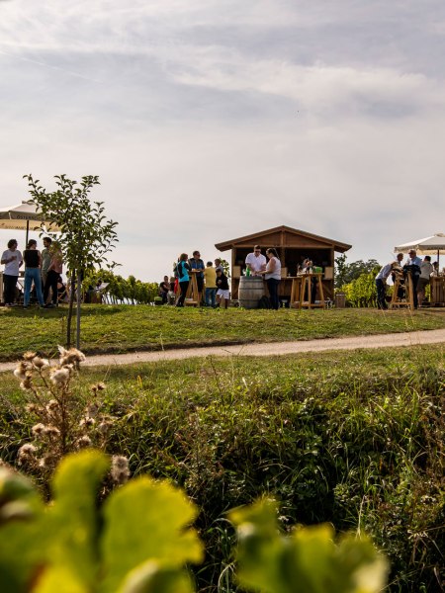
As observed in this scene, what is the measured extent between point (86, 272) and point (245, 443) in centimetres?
579

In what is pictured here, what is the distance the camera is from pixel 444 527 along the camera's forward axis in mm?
4758

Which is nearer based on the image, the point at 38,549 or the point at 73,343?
the point at 38,549

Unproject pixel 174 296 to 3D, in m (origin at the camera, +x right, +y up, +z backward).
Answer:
(-1.98, -0.02, -31.61)

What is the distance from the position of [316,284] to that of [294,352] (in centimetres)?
1530

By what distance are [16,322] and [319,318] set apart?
20.8 ft

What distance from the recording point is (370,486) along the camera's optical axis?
5141 millimetres

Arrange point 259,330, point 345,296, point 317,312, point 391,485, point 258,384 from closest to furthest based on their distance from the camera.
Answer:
point 391,485, point 258,384, point 259,330, point 317,312, point 345,296

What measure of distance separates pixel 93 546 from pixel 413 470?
17.4 ft

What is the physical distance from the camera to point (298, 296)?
24.7 meters

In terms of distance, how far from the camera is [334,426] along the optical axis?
5762 mm

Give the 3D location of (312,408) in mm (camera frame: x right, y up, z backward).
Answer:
(701, -870, -5949)

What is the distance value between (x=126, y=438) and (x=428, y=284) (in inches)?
906

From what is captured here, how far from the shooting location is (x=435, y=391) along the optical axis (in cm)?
637

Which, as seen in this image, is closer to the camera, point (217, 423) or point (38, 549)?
point (38, 549)

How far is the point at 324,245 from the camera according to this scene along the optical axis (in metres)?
32.7

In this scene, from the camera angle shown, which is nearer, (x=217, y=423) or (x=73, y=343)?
(x=217, y=423)

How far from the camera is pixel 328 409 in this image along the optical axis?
235 inches

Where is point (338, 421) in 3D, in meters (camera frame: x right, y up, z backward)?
(0.88, -0.95, -5.82)

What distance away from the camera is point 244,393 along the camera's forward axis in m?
6.15

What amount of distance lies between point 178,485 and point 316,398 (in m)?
1.68

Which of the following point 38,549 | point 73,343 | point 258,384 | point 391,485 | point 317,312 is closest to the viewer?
point 38,549

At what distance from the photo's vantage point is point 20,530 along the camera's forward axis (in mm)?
247
